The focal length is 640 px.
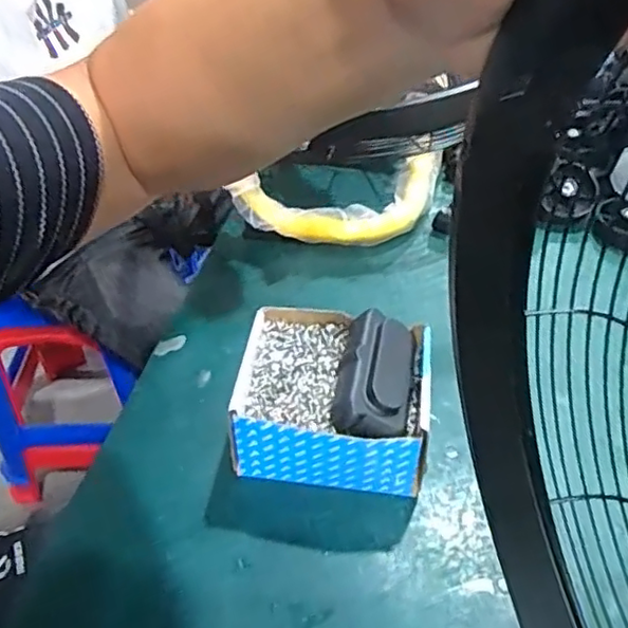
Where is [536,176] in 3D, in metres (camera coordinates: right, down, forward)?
(0.083, -0.051, 0.238)

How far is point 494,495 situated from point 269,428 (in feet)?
0.480

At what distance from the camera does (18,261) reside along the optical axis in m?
0.289

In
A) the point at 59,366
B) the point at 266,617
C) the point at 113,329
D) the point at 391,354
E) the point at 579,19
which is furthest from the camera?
the point at 59,366

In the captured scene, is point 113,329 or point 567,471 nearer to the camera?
point 567,471

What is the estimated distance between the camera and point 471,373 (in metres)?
0.325

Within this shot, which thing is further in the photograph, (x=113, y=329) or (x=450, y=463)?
(x=113, y=329)

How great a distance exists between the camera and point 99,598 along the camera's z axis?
1.304ft

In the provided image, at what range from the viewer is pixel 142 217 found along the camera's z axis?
903 millimetres

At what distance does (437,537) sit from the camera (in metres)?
0.428

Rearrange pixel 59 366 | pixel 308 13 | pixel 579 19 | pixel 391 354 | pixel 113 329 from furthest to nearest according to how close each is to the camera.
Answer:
pixel 59 366 → pixel 113 329 → pixel 391 354 → pixel 308 13 → pixel 579 19

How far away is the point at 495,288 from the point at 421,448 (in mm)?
153

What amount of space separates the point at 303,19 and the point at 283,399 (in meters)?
0.285

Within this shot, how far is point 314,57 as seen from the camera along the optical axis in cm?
22.4

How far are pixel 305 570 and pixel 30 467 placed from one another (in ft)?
3.073

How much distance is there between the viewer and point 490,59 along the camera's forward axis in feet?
0.607

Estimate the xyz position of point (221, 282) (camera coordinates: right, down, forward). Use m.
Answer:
(-0.091, -0.031, 0.629)

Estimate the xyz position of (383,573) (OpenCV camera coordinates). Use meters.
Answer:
(0.045, 0.167, 0.412)

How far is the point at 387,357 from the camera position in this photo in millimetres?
439

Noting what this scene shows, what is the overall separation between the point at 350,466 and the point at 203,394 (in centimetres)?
15.1

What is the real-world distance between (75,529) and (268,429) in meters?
0.150

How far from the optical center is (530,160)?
9.08 inches

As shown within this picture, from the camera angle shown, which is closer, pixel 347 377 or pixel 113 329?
pixel 347 377
